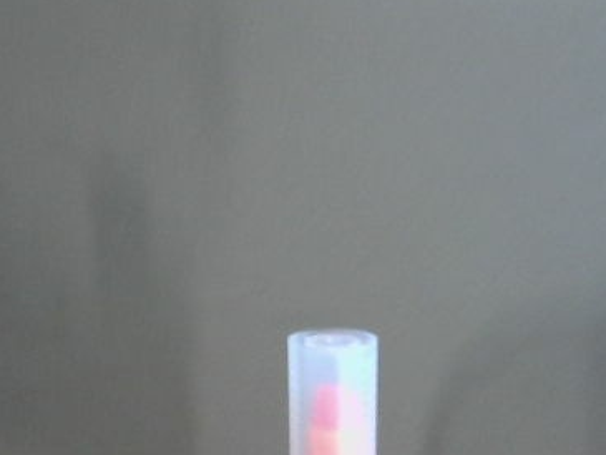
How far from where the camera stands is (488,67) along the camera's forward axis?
214mm

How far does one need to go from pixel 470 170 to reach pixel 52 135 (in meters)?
0.11

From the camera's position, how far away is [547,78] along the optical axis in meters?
0.21

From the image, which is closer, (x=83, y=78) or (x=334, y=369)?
(x=334, y=369)

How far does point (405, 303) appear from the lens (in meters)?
0.21

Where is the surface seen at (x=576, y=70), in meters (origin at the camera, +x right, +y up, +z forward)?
(0.074, 0.042, 0.216)

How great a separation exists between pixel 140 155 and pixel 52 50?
0.114 feet

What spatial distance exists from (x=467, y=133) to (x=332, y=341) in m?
0.10

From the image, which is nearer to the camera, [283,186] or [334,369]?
[334,369]

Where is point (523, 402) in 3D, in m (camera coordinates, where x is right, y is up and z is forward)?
(0.062, -0.050, 0.217)

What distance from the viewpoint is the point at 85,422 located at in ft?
0.66

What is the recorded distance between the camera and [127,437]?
0.20 meters

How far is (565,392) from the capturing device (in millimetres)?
219

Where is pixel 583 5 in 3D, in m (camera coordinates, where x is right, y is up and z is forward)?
(0.076, 0.060, 0.217)

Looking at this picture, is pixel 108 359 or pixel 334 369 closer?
pixel 334 369

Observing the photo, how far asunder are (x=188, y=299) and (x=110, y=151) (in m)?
0.04

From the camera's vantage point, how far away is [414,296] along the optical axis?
21.2 cm

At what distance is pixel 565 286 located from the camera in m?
0.22

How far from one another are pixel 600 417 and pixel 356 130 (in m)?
0.11

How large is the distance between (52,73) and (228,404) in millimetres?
98

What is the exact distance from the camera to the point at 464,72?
0.698 ft
